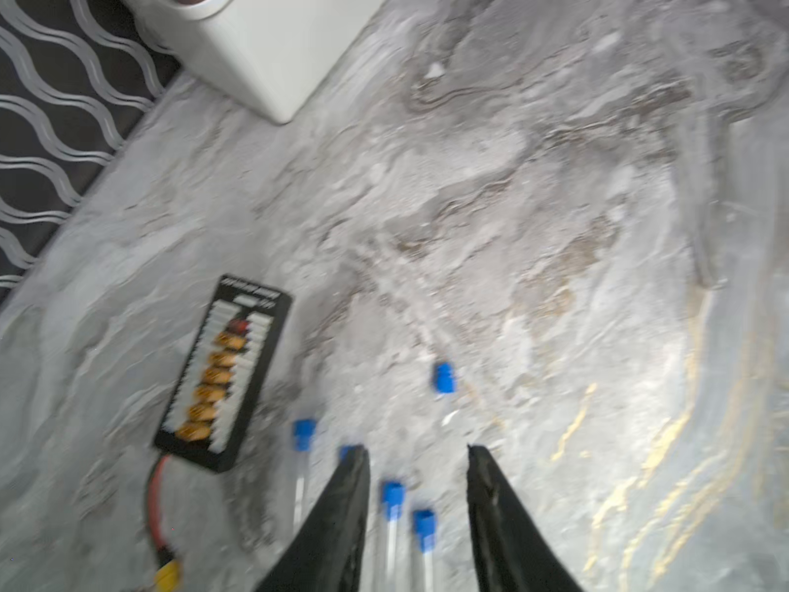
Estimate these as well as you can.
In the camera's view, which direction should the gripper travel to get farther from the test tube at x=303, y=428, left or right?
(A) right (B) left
A

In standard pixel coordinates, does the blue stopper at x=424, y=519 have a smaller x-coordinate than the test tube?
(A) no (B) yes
A

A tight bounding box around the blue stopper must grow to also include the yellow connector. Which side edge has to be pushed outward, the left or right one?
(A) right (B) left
B

